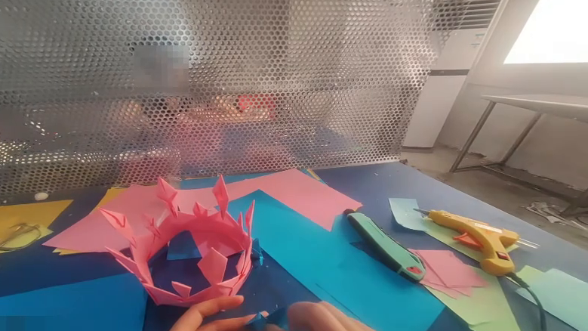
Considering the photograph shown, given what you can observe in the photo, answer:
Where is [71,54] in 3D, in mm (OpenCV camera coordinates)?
(-1598, -1066, 1493)

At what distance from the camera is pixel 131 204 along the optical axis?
43.2 cm

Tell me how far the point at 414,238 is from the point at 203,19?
162.5cm

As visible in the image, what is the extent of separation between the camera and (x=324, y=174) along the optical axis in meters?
0.592

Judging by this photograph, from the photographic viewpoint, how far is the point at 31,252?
0.974ft

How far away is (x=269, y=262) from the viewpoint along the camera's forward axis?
0.319 meters

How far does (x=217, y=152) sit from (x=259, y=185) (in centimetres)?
20.0

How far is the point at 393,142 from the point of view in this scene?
25.93 inches

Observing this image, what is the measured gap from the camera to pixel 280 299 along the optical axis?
26.7 centimetres

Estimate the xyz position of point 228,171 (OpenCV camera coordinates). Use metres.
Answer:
(-0.159, 0.019, 0.552)

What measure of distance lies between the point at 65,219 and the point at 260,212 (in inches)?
13.82

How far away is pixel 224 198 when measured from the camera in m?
0.290

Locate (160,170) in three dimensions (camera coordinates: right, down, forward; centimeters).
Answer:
(-31.8, 1.5, 52.4)

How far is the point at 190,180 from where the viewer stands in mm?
515

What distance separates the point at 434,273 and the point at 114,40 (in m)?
2.133

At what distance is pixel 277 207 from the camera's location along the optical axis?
1.439 feet
